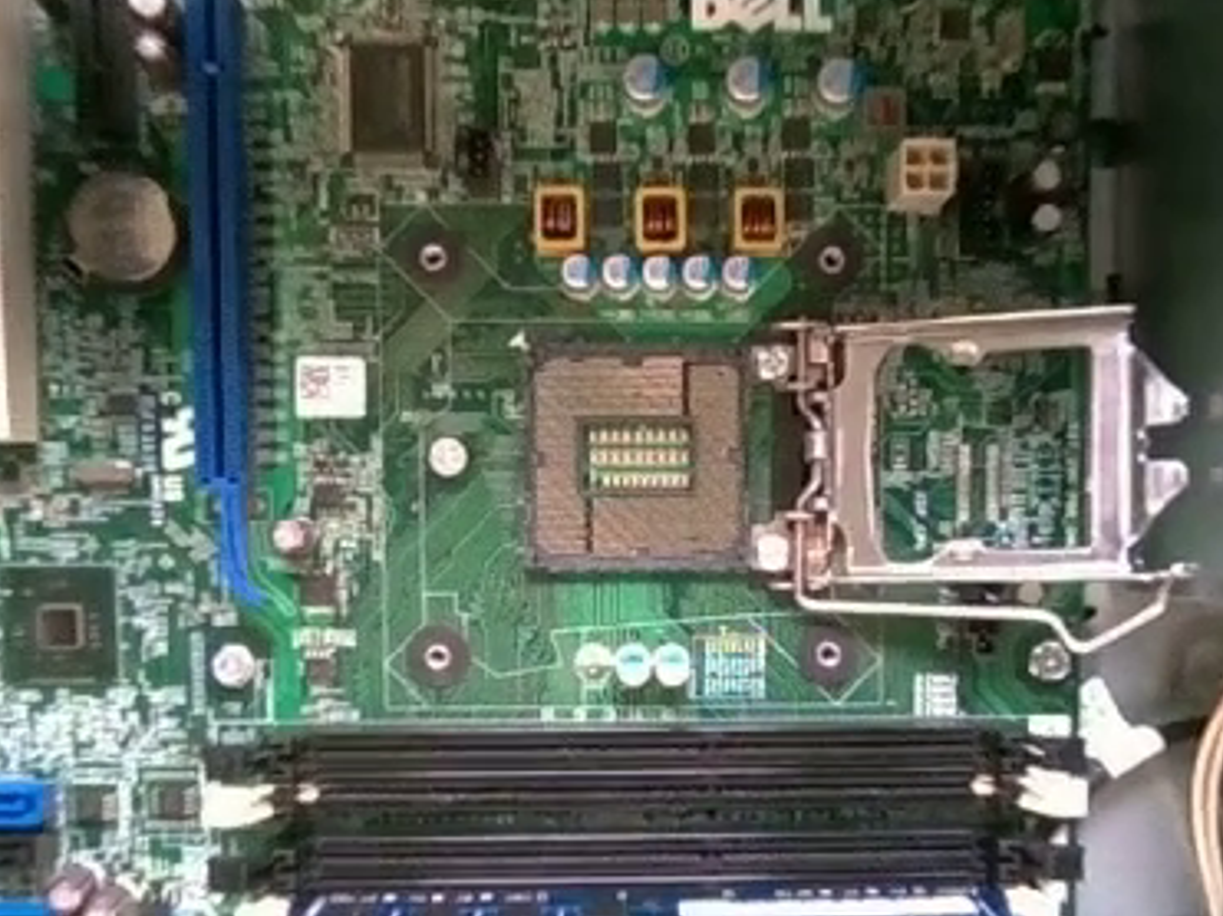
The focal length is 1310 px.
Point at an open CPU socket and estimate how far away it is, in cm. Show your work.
Position in the image: (637, 459)
Opposite edges: (639, 347), (639, 571)
Size in pixels = 571 - 347 = 224 px
Physical size ≈ 4.2 cm
Distance from the camera = focal length · physical size / size in pixels = 1310 · 4.2 / 224 = 24.6 cm
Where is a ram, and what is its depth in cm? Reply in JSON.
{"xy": [644, 911], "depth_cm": 23.7}
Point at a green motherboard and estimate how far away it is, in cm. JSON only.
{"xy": [417, 565], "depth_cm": 24.8}
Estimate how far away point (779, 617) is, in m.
0.251
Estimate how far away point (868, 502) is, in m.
0.240
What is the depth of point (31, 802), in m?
0.243
